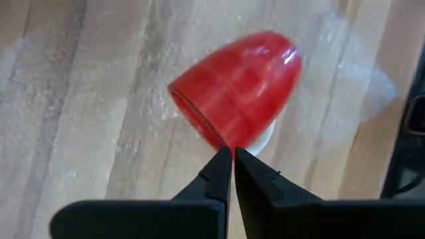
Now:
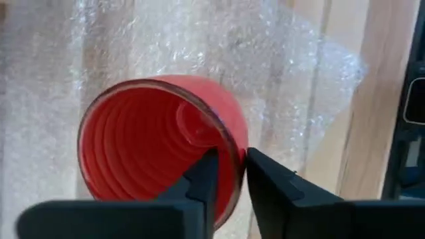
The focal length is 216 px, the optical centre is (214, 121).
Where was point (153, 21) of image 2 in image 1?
[205, 18]
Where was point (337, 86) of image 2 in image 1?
[350, 94]
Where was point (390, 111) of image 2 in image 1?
[394, 122]
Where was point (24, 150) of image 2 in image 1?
[77, 109]
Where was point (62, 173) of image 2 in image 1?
[104, 134]
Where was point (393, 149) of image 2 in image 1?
[394, 157]
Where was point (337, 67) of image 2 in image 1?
[353, 78]
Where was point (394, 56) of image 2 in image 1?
[401, 76]
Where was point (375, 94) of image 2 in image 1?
[382, 106]
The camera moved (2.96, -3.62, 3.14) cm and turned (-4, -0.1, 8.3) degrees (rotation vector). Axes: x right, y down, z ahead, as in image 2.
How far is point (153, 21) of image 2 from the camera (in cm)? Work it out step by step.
In image 1: (205, 18)
Lens distortion: small
With the camera's turn undone = (205, 18) rotated by (4, 0.1, -8.3) degrees = (189, 1)
Parallax in x = 189 - 153 = 36 px
Pixels from centre = 189 - 214 = -25 px
Depth = (focal length × move right - pixels from centre × move ahead) / parallax = (216 × 2.96 - (-25) × 3.14) / 36 = (639.36 - (-78.5)) / 36 = 717.86 / 36 = 19.9 cm
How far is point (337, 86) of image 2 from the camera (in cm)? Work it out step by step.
In image 1: (350, 94)
Lens distortion: small
With the camera's turn undone = (350, 94) rotated by (4, 0.1, -8.3) degrees = (346, 59)
Parallax in y = 59 - 86 = -27 px
Pixels from centre = 59 - 121 = -62 px
Depth = (focal length × move down - pixels from centre × move ahead) / parallax = (216 × (-3.62) - (-62) × 3.14) / (-27) = (-781.92 - (-194.68)) / (-27) = -587.24 / (-27) = 21.7 cm
